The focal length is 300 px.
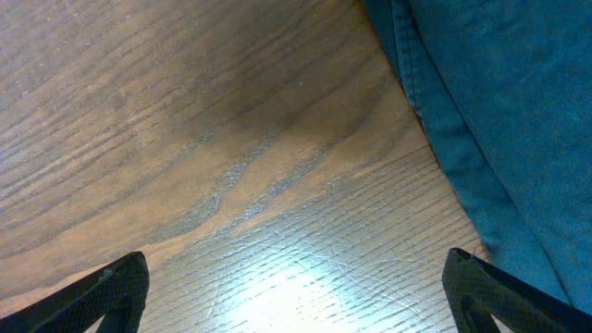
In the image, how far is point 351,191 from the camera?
0.167 metres

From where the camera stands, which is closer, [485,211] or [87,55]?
[485,211]

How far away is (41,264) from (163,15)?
0.575 ft

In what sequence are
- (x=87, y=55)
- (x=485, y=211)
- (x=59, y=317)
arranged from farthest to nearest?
(x=87, y=55) > (x=485, y=211) > (x=59, y=317)

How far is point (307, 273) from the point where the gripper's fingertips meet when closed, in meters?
0.083

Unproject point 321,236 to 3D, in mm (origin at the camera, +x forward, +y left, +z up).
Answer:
(170, -16, -40)

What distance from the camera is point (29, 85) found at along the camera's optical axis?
0.608 feet

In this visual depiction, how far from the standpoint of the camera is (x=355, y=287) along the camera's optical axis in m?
0.170

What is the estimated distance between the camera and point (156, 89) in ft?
0.580

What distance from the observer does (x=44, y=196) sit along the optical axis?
18.9 centimetres

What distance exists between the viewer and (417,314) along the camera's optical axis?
0.547 ft

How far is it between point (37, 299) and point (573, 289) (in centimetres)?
31.5

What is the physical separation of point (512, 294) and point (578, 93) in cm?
14.1

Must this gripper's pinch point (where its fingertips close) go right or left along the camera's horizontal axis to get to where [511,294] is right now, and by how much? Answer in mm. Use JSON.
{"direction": "right", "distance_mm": 50}

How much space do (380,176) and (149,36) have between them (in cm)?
15.6

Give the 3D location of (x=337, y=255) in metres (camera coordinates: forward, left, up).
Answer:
(0.170, -0.025, -0.051)

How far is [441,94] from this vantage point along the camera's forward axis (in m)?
0.158

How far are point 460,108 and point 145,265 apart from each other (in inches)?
6.32

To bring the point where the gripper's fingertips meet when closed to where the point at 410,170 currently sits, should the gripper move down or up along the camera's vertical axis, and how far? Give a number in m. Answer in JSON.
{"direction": "up", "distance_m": 0.032}

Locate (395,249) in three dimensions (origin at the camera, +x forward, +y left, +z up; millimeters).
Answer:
(166, -57, -47)

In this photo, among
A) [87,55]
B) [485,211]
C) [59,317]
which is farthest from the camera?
[87,55]

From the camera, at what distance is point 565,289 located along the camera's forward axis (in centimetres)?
15.6

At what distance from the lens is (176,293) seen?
0.182 m

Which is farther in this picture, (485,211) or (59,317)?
(485,211)

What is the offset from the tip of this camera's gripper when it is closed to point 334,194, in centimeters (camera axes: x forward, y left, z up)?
(7.4, -2.3, 1.8)

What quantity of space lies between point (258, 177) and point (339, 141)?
0.165ft
